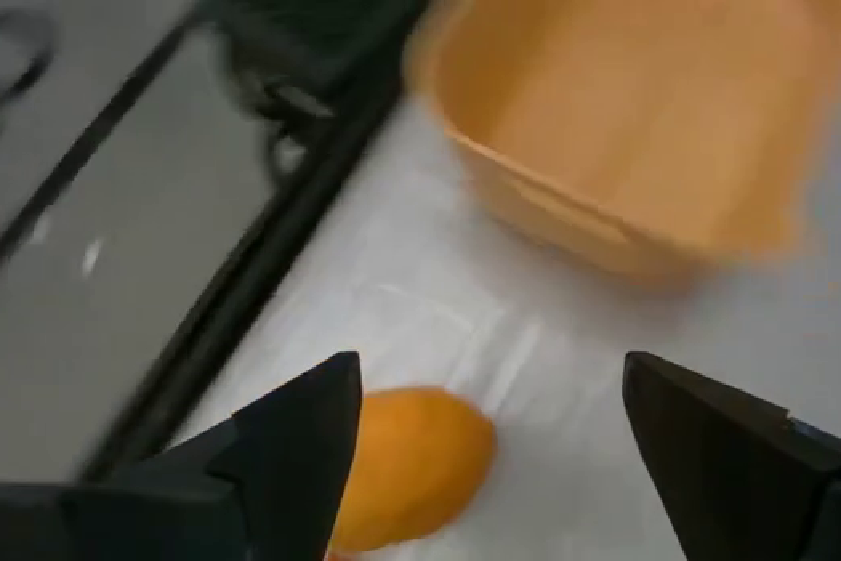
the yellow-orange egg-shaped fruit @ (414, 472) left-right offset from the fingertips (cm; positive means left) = +2.1
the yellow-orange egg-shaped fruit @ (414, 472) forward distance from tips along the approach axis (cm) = 3.6
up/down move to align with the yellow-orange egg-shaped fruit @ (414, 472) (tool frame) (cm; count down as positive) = +5.1
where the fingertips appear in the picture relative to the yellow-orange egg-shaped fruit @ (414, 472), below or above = above
